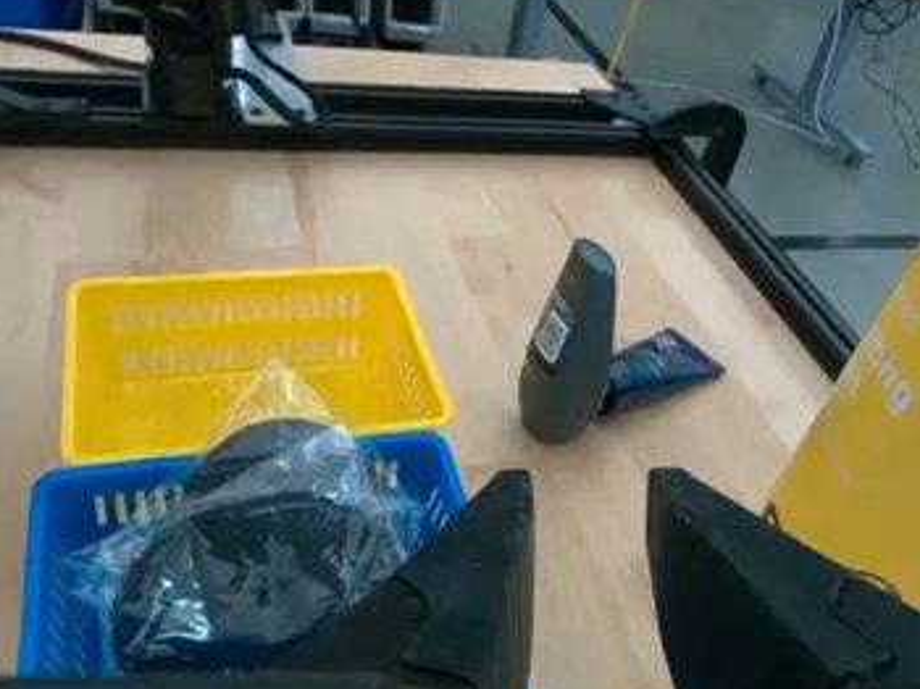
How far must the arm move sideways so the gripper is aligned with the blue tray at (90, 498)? left by 0.160m
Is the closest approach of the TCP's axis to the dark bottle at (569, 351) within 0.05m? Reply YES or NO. NO
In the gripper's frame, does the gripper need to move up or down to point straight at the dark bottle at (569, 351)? down
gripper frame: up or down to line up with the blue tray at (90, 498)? down
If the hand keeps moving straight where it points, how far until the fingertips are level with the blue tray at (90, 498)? about 0.172m
